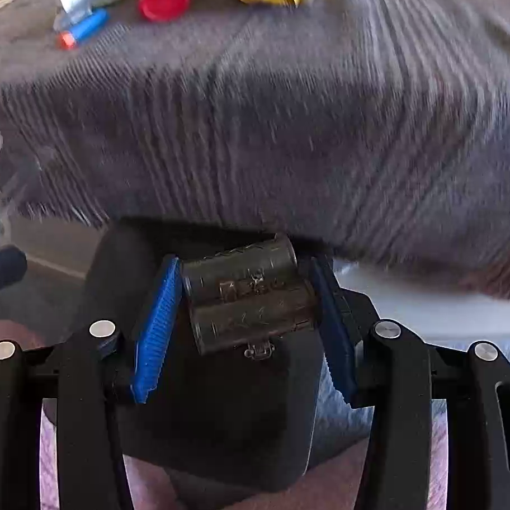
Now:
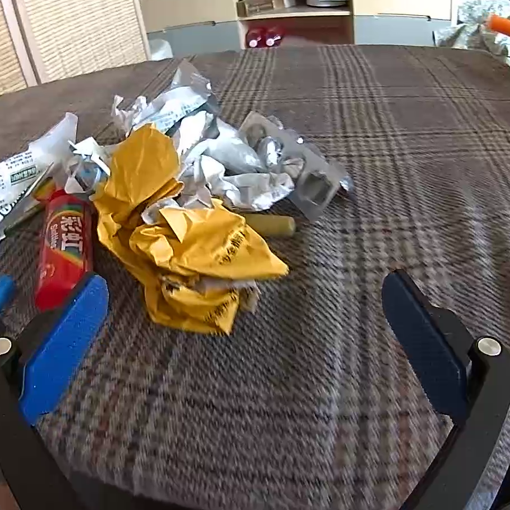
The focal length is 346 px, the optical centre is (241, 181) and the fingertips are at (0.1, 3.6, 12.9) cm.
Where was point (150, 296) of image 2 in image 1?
out of view
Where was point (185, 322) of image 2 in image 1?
out of view
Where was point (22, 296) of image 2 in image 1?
[115, 21]
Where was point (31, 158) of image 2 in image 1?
out of view
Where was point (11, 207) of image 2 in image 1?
out of view
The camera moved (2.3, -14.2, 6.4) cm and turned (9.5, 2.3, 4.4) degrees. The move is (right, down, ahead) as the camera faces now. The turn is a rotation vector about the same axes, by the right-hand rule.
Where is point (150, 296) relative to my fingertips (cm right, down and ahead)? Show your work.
Match in image 1: out of view, so can't triangulate
Estimated depth ≈ 14.4 cm
Right of the camera ≈ -4.1 cm
Down from the camera ≈ 5.1 cm
From the fingertips = (right, down, depth) - fingertips = (-4.1, 5.1, 14.4) - (0.1, 3.6, 12.9) = (-4.2, 1.5, 1.5) cm
Between the fingers? no
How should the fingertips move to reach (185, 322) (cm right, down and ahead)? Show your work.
Match in image 1: out of view, so can't triangulate
Estimated depth ≈ 14.0 cm
Right of the camera ≈ -2.4 cm
Down from the camera ≈ 6.2 cm
From the fingertips = (right, down, depth) - fingertips = (-2.4, 6.2, 14.0) - (0.1, 3.6, 12.9) = (-2.5, 2.6, 1.1) cm
Between the fingers? no
